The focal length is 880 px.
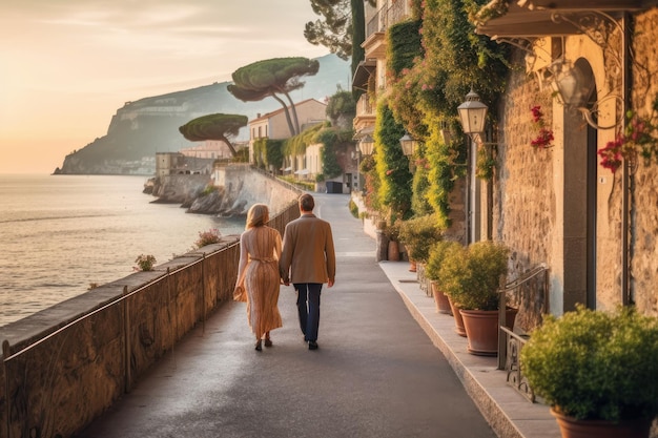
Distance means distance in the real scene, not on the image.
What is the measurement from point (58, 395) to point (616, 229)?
4226mm

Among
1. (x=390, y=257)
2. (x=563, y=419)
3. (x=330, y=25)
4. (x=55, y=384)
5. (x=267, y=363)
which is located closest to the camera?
(x=563, y=419)

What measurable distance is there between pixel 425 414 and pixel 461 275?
1963 mm

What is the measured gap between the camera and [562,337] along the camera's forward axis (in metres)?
4.76

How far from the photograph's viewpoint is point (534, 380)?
4699 millimetres

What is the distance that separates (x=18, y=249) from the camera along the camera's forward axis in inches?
2746

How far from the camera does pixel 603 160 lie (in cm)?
652

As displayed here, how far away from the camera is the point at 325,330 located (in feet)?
36.2

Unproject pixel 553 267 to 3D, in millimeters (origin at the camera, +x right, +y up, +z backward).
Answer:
(2182, -470, -8516)

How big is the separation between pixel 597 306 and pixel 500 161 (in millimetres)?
4478

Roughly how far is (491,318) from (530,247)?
1.61m

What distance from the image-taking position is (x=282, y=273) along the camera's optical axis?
9797 millimetres

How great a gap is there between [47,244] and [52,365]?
237 ft

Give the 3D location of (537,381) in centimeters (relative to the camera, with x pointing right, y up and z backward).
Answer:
(112, -87, -469)

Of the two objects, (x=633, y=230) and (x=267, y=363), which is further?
(x=267, y=363)

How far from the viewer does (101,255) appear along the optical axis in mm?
62344

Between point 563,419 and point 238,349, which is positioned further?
point 238,349

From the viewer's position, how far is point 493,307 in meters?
8.45

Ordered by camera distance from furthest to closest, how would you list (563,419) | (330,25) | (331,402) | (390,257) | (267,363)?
(330,25) → (390,257) → (267,363) → (331,402) → (563,419)

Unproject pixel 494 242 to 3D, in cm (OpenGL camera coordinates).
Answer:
(218, -30, -1155)

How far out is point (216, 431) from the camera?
248 inches

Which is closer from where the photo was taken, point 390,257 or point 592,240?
point 592,240

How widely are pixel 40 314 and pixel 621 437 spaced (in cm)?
429
